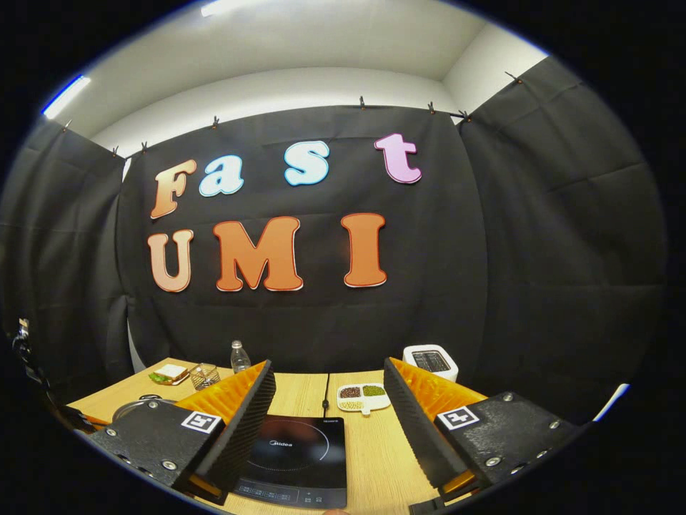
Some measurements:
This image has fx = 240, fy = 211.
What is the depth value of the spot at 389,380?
12.7 cm from the camera.
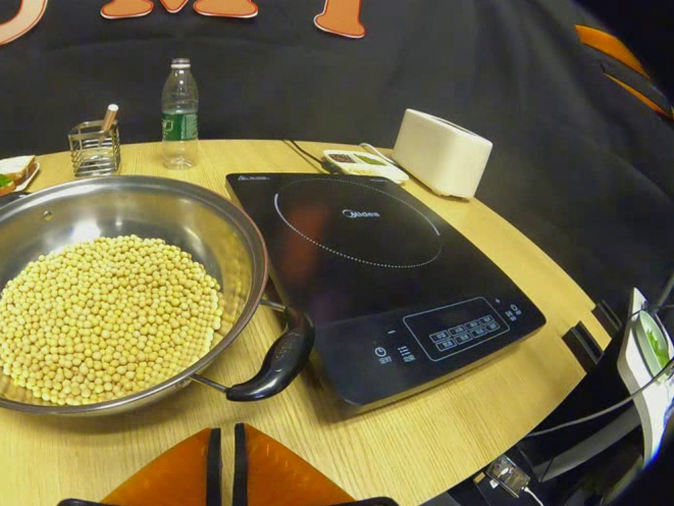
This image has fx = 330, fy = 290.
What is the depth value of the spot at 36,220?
21.0 cm from the camera.
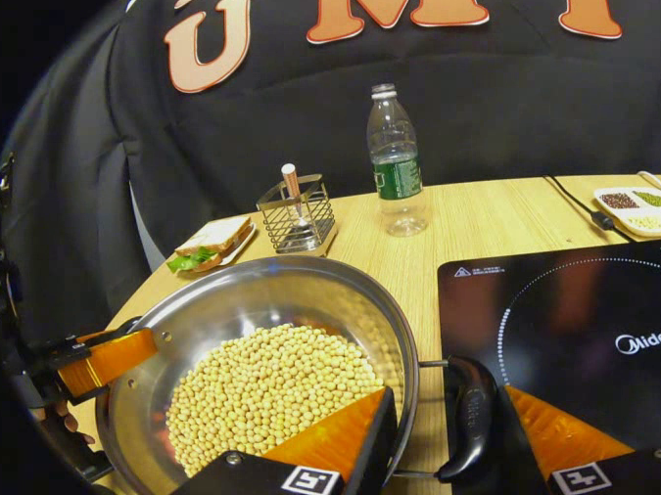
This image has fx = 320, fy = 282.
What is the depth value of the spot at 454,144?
58.6 cm from the camera.
